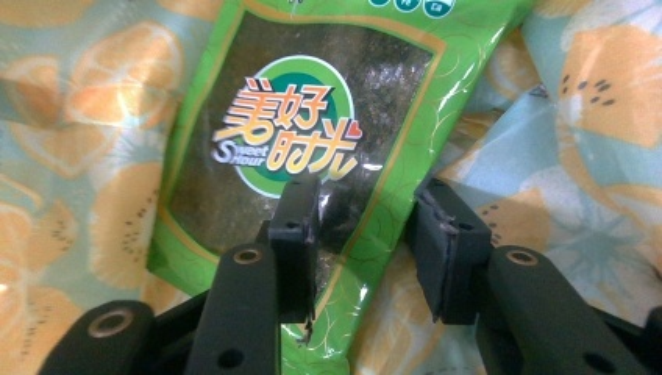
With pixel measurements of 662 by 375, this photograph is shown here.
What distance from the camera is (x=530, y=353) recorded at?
1.99 inches

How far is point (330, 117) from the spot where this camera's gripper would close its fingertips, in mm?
32

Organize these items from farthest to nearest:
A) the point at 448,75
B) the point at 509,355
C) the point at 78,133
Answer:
the point at 78,133 > the point at 448,75 > the point at 509,355

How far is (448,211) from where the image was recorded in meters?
0.08

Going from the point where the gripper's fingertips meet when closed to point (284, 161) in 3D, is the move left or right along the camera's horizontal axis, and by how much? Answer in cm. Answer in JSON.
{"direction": "left", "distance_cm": 2.5}

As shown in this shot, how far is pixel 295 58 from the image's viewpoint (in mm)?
126

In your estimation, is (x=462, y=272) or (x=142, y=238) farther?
(x=142, y=238)

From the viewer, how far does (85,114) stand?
0.13m

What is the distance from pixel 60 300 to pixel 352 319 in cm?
10.5

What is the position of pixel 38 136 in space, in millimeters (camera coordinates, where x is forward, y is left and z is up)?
(128, 111, 19)

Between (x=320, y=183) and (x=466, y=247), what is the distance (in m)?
0.05

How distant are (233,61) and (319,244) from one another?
7.9 cm

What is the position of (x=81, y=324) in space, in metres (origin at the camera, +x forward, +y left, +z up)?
(0.056, 0.041, -0.023)

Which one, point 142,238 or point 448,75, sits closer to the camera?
point 448,75

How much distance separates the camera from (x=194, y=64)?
0.447 feet

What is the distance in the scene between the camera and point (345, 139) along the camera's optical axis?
0.377ft

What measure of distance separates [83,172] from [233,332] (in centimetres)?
11.2

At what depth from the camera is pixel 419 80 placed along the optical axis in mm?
110

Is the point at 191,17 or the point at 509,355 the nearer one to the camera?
the point at 509,355

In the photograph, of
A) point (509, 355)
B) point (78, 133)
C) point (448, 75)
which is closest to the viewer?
point (509, 355)

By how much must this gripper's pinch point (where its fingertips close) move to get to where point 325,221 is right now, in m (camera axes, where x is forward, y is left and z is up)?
(-0.010, 0.010, -0.004)

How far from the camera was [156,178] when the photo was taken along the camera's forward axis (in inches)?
5.21

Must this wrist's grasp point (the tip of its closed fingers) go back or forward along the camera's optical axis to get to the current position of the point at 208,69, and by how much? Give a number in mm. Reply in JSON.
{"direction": "forward", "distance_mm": 23}

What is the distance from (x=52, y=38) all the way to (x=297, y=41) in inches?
3.51

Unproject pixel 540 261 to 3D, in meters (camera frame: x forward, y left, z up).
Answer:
(0.066, -0.041, -0.015)

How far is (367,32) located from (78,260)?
0.433 feet

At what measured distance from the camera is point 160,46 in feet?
0.43
